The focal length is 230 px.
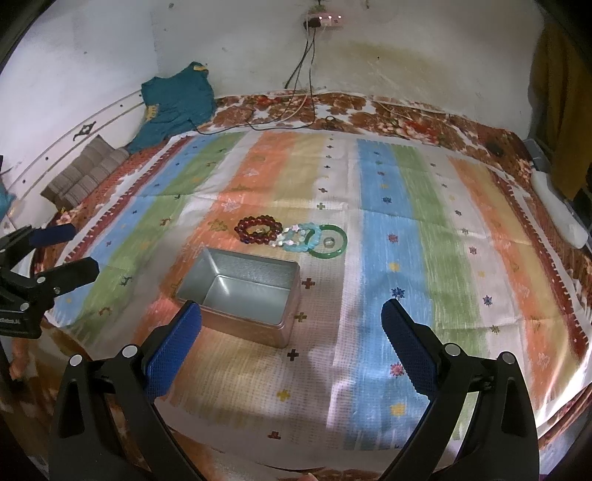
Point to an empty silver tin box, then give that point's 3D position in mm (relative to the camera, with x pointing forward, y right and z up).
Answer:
(240, 292), at (326, -81, -75)

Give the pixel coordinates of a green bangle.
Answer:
(329, 242)

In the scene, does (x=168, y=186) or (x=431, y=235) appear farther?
(x=168, y=186)

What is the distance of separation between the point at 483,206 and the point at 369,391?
557 millimetres

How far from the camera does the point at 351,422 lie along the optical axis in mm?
189

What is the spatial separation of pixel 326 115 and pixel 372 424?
0.943 metres

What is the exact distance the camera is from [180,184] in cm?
53.6

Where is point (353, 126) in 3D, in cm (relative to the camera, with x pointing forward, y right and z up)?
(75.0, 21.6, 42.7)

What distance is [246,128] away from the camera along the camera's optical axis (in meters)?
0.766

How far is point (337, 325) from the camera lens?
0.921 feet

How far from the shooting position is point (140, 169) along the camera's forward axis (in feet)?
2.098

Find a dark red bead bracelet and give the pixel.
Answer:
(259, 229)

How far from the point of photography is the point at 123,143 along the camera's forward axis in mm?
806

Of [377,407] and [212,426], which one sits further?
[377,407]

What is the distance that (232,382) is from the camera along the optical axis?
0.738 ft

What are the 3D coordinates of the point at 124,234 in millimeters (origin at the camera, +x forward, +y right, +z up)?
(420, -397, 18)

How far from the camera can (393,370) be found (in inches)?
9.23

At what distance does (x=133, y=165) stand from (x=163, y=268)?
60.2cm

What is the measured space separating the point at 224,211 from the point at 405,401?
45.7 cm

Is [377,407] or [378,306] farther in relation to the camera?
[378,306]
